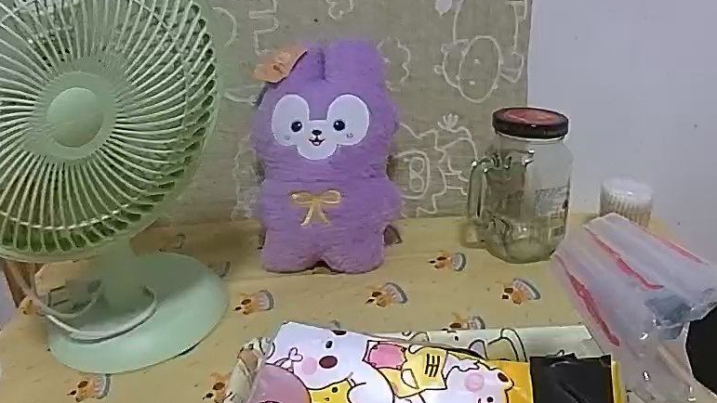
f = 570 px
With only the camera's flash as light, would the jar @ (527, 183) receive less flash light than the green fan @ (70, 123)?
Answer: Yes
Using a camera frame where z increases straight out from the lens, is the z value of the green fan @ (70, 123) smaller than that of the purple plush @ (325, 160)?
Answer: Yes
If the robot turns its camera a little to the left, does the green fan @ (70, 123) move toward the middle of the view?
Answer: Yes
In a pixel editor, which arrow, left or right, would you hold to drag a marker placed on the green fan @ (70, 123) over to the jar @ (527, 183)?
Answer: Right
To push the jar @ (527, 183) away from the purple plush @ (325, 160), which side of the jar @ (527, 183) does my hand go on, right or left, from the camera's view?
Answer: Left
